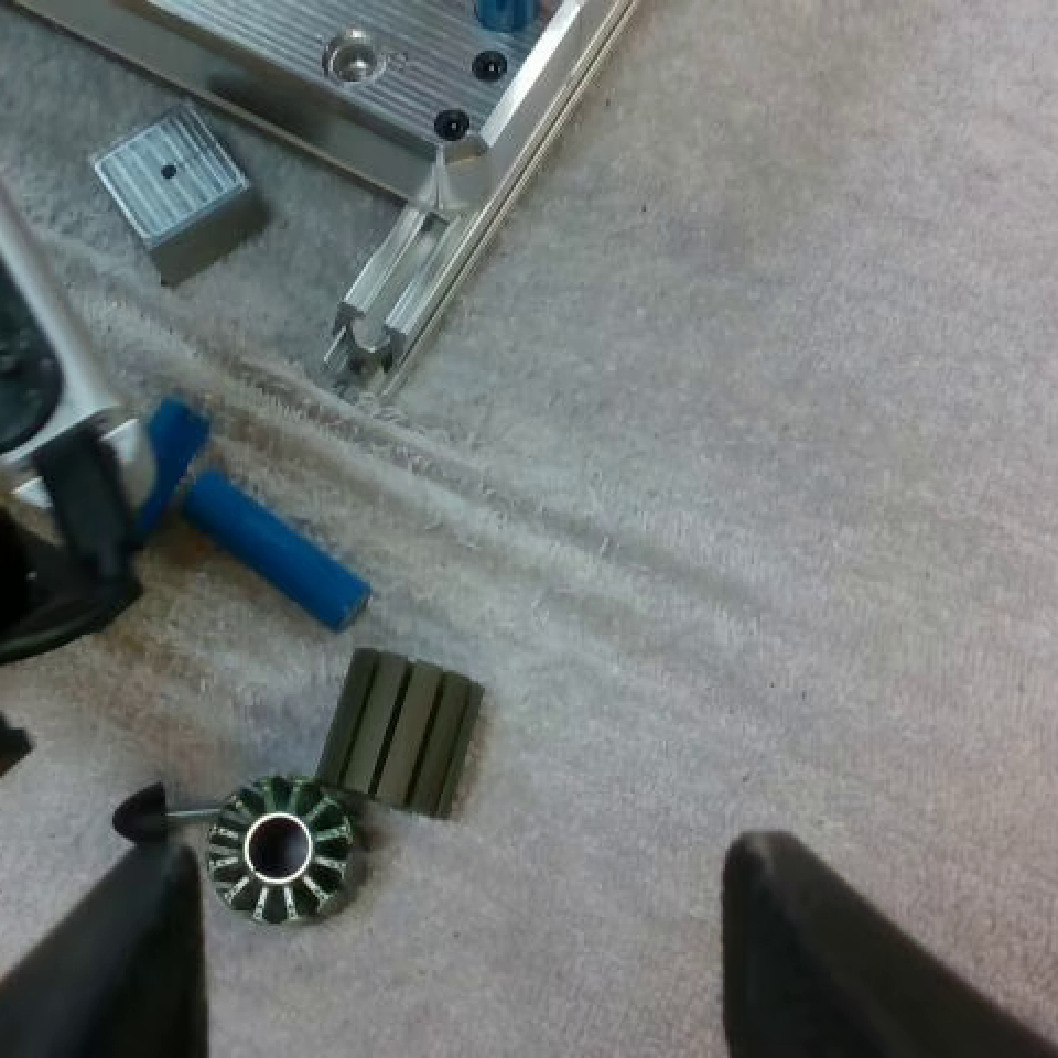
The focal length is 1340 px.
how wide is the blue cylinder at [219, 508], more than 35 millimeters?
no
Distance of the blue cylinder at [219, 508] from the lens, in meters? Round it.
0.42
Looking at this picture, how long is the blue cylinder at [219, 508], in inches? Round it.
3
